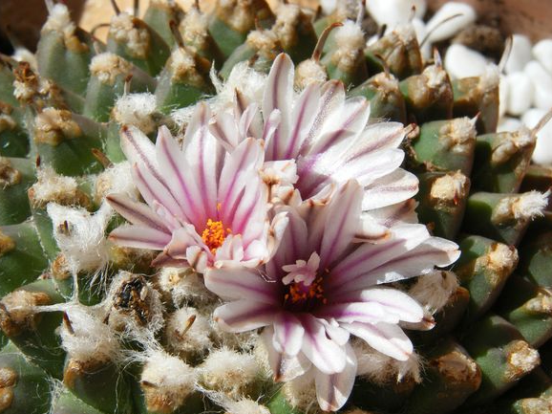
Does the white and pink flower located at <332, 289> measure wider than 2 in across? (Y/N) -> N
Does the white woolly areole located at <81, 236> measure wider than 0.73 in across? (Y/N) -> N
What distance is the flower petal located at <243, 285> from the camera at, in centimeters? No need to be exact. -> Approximately 13 cm
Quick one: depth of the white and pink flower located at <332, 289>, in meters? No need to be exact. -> Approximately 0.14 m
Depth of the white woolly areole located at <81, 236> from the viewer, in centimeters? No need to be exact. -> Approximately 14 cm
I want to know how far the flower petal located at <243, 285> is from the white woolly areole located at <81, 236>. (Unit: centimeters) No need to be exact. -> Approximately 2 cm
